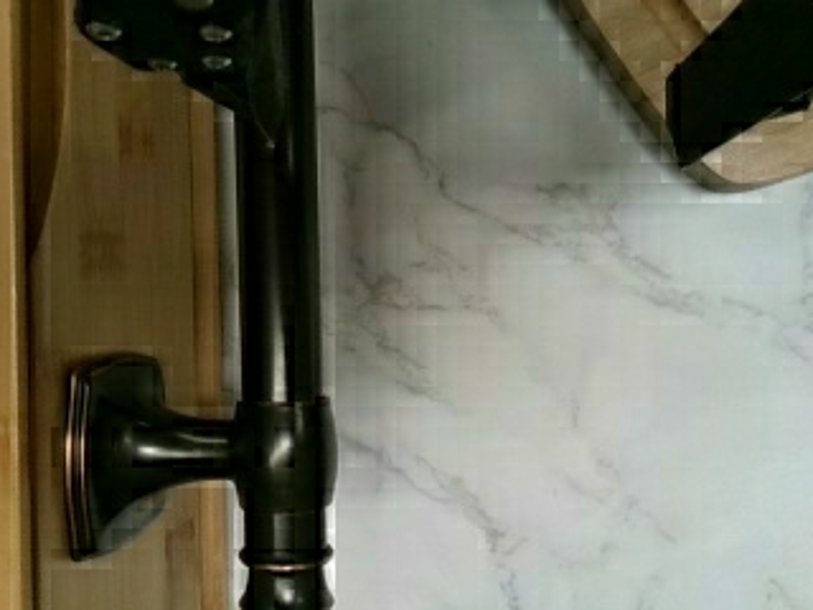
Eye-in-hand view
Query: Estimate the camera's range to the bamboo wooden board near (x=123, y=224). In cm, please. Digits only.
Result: 22.8
